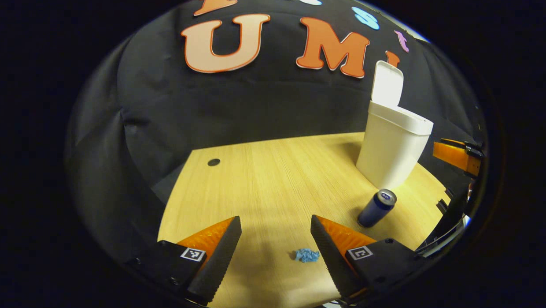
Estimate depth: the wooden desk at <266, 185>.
42 cm
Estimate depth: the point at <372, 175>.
38 cm
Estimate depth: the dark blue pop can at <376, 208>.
21 cm
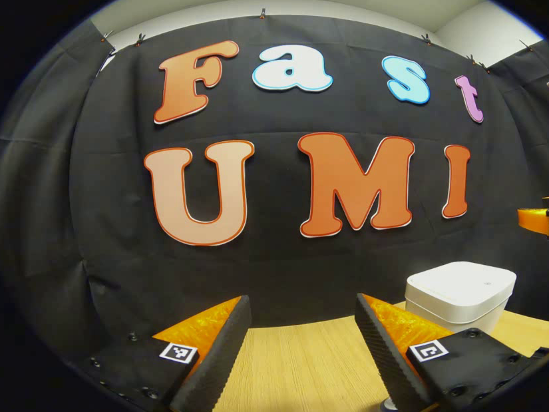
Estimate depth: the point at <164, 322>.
59 cm
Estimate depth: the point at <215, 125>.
55 cm
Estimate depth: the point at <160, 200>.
58 cm
